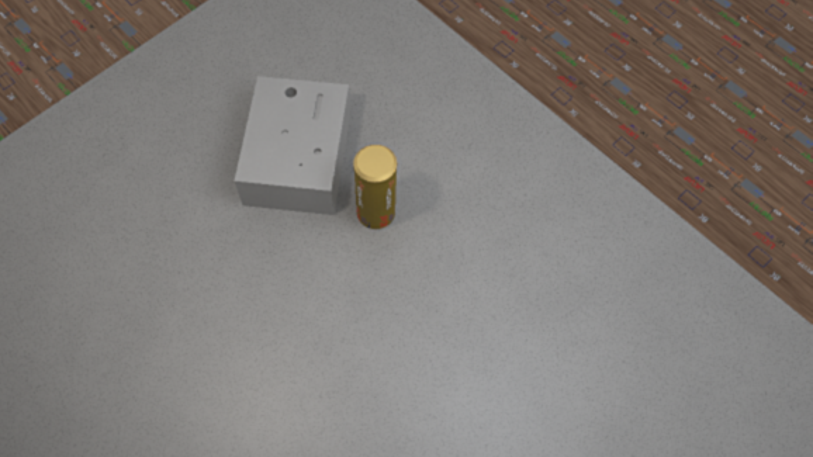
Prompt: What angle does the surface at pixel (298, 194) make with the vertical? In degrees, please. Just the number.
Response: 1

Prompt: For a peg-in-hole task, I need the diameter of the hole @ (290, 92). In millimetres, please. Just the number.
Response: 17

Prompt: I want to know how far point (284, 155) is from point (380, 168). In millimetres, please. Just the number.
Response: 156

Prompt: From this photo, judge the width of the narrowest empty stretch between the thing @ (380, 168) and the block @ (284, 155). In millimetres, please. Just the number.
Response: 31

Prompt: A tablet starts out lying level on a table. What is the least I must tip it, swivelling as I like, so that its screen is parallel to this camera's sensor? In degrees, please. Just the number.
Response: 27

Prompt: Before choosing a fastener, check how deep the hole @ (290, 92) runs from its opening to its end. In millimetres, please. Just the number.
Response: 20

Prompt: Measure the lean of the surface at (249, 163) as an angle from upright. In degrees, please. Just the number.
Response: 90

